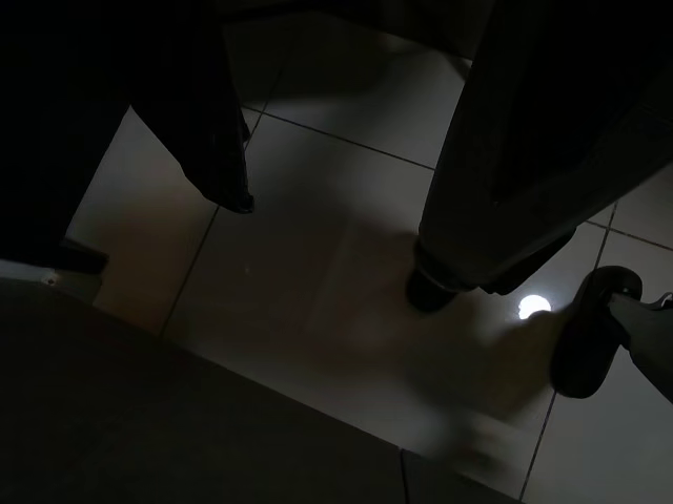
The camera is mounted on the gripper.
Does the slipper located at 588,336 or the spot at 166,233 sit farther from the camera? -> spot at 166,233
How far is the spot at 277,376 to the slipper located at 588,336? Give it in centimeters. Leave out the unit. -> 42.4
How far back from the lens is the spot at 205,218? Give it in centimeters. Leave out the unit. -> 66.1
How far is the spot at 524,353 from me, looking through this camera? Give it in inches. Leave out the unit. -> 22.7
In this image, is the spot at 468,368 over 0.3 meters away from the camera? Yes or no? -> yes
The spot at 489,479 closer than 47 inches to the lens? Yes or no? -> yes
